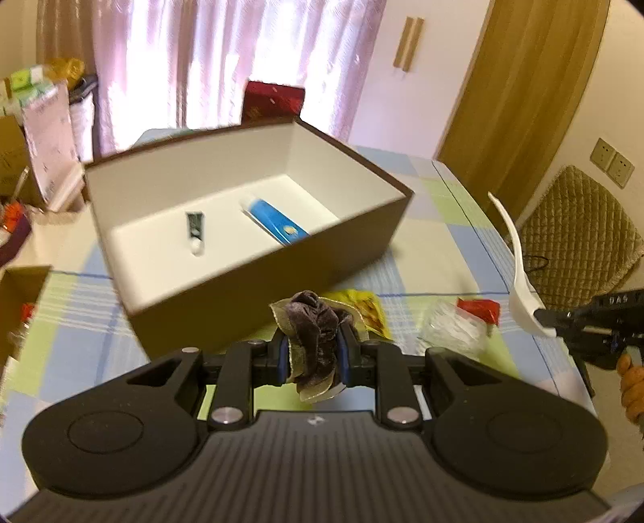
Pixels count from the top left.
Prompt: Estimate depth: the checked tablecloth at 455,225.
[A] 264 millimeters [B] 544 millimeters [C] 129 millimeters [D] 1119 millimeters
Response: B

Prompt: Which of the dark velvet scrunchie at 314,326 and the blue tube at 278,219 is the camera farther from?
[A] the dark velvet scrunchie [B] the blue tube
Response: B

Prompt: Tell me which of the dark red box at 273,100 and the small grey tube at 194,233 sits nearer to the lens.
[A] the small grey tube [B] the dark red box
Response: A

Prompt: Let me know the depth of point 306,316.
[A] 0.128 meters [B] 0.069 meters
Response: A

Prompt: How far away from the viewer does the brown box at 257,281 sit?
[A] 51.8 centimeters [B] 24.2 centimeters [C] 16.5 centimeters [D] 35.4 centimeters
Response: B

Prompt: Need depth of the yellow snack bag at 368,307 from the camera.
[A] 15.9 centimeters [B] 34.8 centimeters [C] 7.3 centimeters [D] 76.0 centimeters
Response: B

